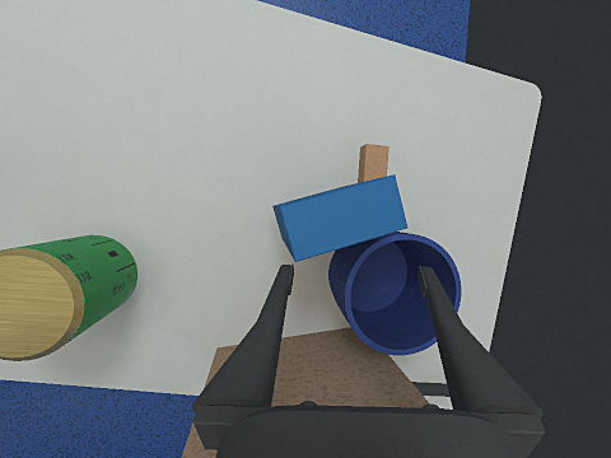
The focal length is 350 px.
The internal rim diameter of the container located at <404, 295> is 9.2 cm.
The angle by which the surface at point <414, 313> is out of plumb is 3 degrees.
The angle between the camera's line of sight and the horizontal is 82 degrees.
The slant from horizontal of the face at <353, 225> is 0 degrees.
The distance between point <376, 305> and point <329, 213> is 20.0 cm.
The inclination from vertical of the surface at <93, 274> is 0 degrees.
